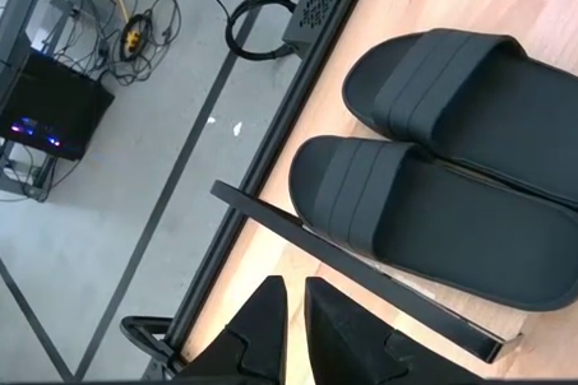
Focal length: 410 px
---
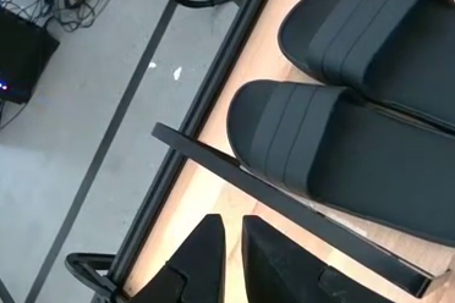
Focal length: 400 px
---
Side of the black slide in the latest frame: right.
